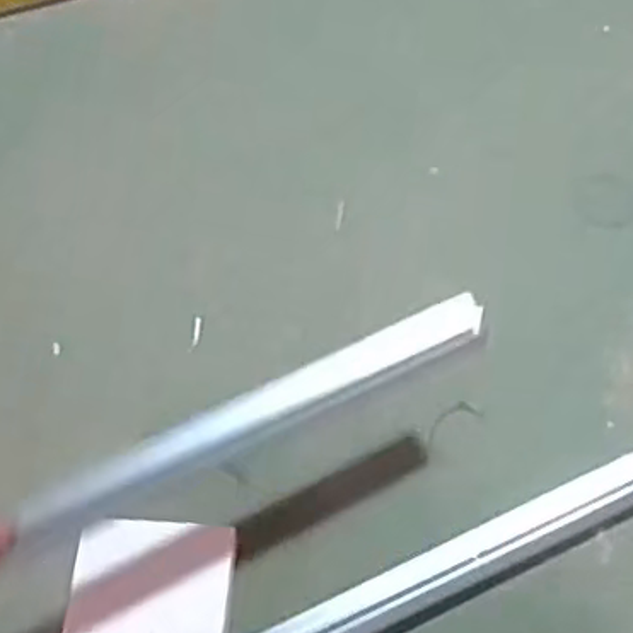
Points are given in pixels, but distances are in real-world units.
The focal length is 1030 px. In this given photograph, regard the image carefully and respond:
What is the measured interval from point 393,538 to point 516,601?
0.074 m

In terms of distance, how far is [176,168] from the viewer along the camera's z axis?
664mm

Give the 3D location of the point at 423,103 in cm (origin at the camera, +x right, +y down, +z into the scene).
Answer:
(7.2, -14.2, 67.4)

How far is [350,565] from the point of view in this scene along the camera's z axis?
1.858 feet

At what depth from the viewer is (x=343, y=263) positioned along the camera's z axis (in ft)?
2.099

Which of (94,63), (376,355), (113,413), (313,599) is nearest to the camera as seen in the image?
(376,355)

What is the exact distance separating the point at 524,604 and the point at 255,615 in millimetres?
143

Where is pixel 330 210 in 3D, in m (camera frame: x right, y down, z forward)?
(0.009, -0.068, 0.652)

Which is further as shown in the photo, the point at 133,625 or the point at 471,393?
the point at 471,393

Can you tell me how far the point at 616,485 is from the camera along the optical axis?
56.8 cm

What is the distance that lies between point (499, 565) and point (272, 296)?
208 mm

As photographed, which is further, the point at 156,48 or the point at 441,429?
the point at 156,48

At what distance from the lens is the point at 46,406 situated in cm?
61.4

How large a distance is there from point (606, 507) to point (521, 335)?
0.366 feet

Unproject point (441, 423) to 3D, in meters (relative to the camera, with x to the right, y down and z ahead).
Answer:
(0.072, 0.062, 0.595)

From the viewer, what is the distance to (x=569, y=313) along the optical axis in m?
0.617

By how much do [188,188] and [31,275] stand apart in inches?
4.29

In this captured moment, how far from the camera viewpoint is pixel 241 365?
62.2 cm

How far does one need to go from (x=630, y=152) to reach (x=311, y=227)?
216mm

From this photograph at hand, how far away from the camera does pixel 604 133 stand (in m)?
0.663

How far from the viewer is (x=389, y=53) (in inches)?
27.01

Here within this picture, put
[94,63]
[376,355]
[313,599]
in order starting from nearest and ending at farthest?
[376,355] < [313,599] < [94,63]

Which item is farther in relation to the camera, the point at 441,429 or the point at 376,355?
the point at 441,429
